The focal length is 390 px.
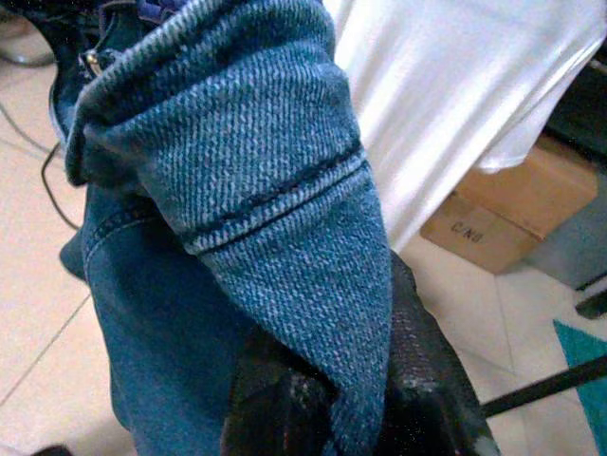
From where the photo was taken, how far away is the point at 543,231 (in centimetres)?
119.7

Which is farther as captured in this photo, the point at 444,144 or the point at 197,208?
the point at 444,144

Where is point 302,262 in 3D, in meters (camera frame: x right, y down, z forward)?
(0.000, 0.006, 0.057)

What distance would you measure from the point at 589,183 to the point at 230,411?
1330 millimetres

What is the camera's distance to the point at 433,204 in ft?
2.071

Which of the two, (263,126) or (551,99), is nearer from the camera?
(263,126)

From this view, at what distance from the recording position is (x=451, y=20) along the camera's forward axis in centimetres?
45.7

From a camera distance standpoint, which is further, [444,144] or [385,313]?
[444,144]

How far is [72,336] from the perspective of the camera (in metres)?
0.741

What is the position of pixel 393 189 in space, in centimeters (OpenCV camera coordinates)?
(14.3, -5.5, 61.0)

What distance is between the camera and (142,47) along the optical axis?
0.181ft

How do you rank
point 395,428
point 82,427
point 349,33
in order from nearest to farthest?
1. point 395,428
2. point 349,33
3. point 82,427

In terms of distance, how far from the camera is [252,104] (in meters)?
0.060

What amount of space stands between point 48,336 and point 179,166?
841 millimetres

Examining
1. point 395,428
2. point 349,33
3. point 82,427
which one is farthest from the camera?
point 82,427

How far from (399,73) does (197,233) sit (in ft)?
1.650

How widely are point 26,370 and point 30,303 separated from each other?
0.137 metres

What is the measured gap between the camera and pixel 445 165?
58.3 centimetres

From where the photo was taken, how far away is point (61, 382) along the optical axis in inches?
26.98

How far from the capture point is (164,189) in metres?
0.065

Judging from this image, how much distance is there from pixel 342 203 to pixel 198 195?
0.91 inches

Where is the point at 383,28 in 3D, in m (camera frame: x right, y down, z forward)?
(0.098, -0.238, 0.464)

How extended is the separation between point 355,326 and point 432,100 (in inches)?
20.72
